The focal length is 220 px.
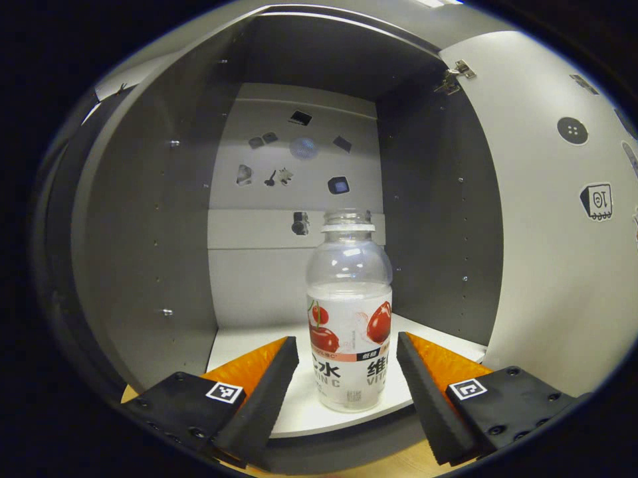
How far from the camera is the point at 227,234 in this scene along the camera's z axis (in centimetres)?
34.7

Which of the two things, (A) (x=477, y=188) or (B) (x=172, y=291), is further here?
(A) (x=477, y=188)

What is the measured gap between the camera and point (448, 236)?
27.3cm

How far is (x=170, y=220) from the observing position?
0.545 feet

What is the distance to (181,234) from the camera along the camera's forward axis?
20.0 cm

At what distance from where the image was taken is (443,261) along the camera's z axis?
0.283 metres

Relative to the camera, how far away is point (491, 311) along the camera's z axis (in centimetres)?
18.8

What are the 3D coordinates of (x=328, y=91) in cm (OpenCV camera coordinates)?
(1.0, -43.2, 41.9)

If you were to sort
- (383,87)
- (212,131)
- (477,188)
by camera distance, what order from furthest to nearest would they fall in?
(383,87)
(212,131)
(477,188)

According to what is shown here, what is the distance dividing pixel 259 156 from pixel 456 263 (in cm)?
40.8

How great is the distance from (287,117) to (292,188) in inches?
7.65

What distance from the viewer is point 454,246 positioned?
0.858 ft

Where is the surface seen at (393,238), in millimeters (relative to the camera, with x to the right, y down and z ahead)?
(152, -1, 412)

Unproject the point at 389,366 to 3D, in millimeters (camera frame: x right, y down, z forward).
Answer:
(83, 183, 209)

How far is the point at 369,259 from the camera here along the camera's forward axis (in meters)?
0.134

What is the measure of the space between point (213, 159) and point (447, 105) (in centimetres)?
42.7

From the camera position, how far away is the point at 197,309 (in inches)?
9.23

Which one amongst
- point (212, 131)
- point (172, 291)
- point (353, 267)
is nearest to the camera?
point (353, 267)

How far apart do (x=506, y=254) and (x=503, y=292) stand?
2.07 inches

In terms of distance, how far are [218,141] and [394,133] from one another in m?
0.369

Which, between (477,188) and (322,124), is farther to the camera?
(322,124)

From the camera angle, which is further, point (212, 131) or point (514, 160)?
point (212, 131)

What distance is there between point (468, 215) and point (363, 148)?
0.992 ft
